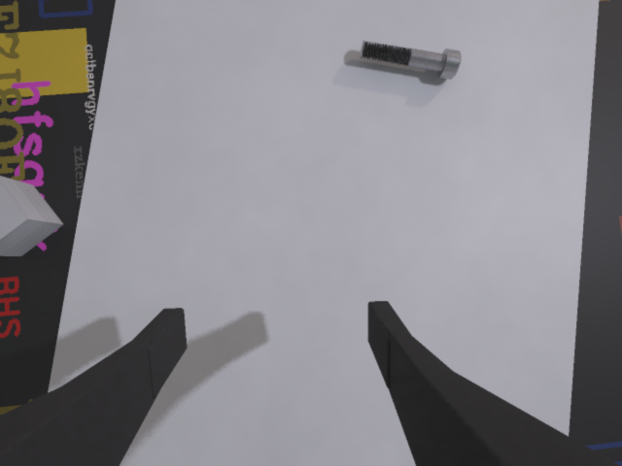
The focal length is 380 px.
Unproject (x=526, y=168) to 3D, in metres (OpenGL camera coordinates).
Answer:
(0.126, 0.038, -0.223)

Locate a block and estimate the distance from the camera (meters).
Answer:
[23, 217], 0.186 meters

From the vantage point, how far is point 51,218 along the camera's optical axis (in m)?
0.207

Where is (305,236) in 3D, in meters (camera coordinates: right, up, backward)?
(-0.003, -0.002, -0.216)

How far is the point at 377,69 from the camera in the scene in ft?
0.736

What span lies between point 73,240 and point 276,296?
11.9 cm

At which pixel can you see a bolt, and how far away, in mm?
[415,57], 213 mm

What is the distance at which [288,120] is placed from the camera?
0.220 m

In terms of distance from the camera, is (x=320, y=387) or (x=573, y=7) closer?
(x=320, y=387)

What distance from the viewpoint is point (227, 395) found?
0.208 meters

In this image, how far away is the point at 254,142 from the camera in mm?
219

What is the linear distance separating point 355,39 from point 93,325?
0.221 meters

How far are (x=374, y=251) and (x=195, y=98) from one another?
0.136m

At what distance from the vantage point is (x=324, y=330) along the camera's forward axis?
0.212 meters

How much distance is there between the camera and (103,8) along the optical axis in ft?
0.735

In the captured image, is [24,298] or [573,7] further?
[573,7]

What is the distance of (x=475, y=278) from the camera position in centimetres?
21.7

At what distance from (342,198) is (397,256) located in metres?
0.046
